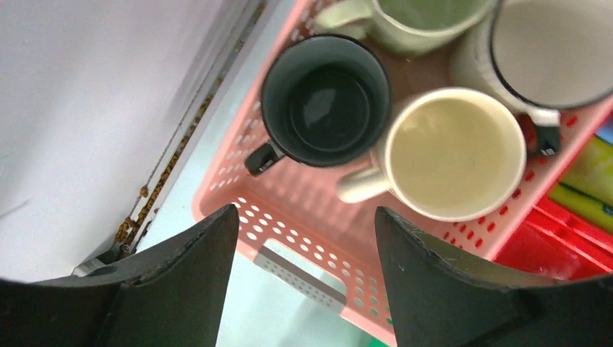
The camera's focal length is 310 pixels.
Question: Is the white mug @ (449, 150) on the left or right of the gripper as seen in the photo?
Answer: right

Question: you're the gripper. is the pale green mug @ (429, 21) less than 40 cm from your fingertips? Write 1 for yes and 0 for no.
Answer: 1

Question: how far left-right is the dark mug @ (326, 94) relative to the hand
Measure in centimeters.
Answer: 1.8 right

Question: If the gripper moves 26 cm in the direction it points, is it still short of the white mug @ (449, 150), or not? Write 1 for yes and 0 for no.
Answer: 0

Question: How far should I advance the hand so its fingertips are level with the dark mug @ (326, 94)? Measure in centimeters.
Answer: 15.9

